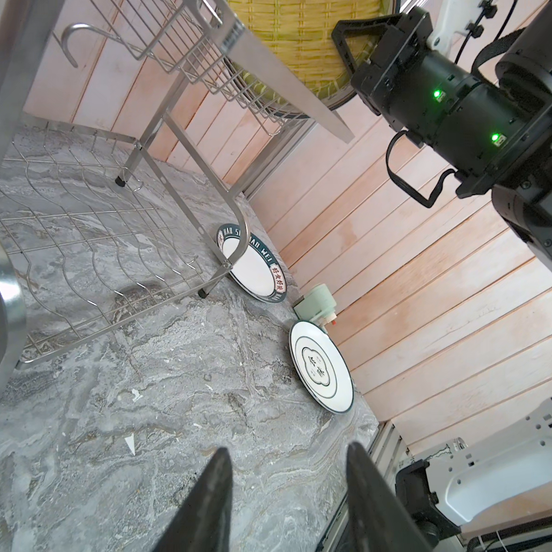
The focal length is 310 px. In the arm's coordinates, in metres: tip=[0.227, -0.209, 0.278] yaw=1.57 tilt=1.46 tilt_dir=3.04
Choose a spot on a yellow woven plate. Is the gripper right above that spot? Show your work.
Yellow woven plate: pixel (293, 25)
Spot straight below the gripper: below the picture
Gap right in the picture ~ -0.072 m
Gap up in the picture ~ 0.370 m
Picture right, in the arm's axes = (cos(yaw), sin(yaw)) = (cos(1.57), sin(1.57)) = (0.001, 1.000)
Picture up, in the arm's axes = (-sin(yaw), cos(yaw)) = (-1.000, 0.001)
Move = gap right * picture right + gap up * picture up = -0.072 * (0.001, 1.000) + 0.370 * (-1.000, 0.001) = (-0.370, -0.072) m
Goal = tip + move = (0.227, -0.209) + (-0.370, -0.072) = (-0.143, -0.281) m
Distance to move = sqrt((-0.370)**2 + (-0.072)**2) = 0.377 m
Lined up (within 0.02 m)? 0.377 >= 0.02, so no
